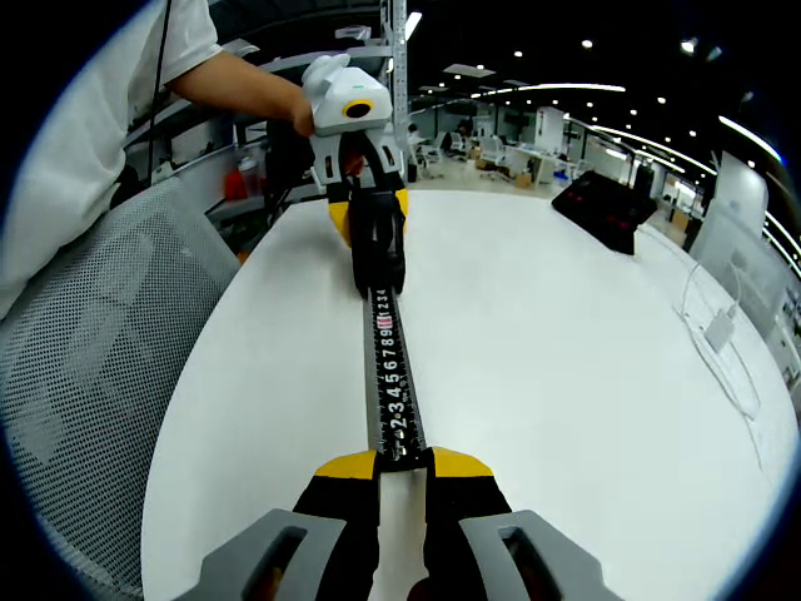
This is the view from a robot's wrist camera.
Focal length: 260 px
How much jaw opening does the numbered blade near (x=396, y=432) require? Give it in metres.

Roughly 0.027 m.

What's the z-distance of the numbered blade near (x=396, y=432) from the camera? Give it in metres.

Roughly 0.122 m.

